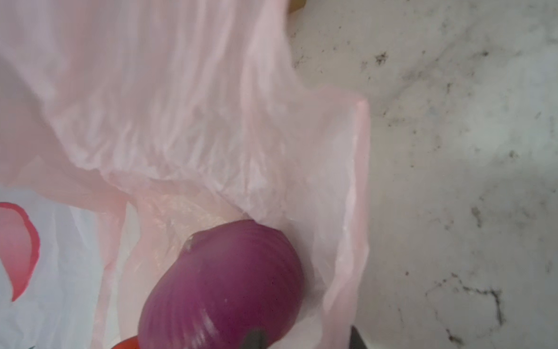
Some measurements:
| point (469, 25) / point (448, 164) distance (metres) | 0.054 |
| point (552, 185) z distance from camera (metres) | 0.095 |
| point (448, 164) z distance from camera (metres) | 0.120 |
